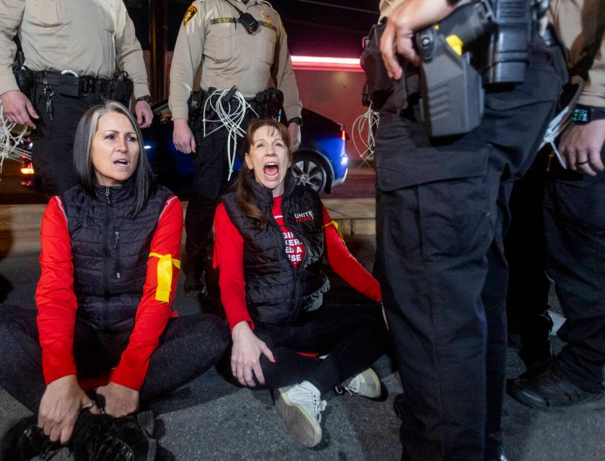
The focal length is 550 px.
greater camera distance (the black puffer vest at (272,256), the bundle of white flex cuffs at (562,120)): black puffer vest
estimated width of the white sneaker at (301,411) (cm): 12
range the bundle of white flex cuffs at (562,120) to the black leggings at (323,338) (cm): 90
